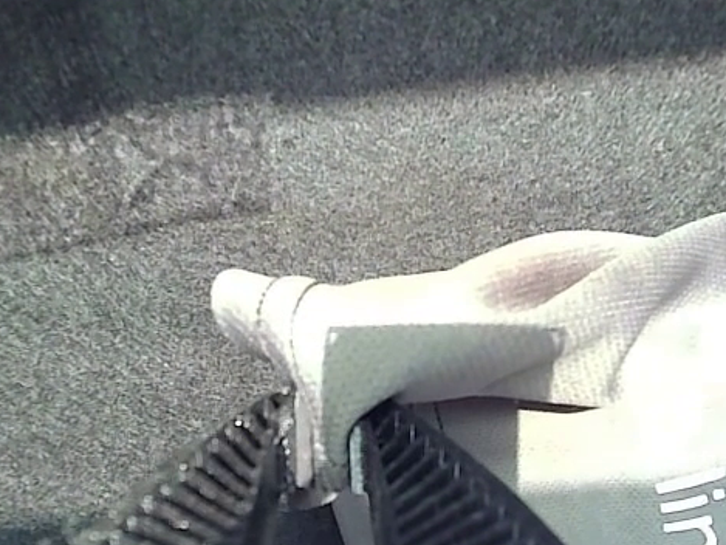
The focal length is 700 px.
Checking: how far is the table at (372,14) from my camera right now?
Around 17.8 cm
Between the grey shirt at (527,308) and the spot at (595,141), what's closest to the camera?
The grey shirt at (527,308)
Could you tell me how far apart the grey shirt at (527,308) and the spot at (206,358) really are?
Around 8.7 cm
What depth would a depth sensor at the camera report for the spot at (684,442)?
Around 17.3 cm
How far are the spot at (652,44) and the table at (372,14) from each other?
Around 7.0 cm
